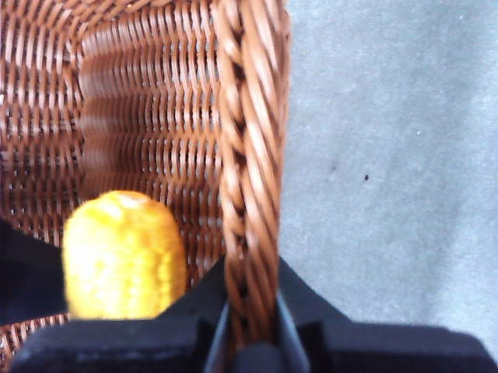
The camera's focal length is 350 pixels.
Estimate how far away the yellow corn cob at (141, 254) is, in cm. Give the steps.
Real size ≈ 4.8 cm
Endpoints: (63, 256), (184, 253)
Size in pixels = √((184 - 63)² + (256 - 253)²) = 121 px
Distance from the camera = focal length · real size / size in pixels = 350 · 4.8 / 121 = 13.9 cm
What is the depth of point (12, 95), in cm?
20.8
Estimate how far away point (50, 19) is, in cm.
21.1
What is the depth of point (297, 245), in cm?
25.8
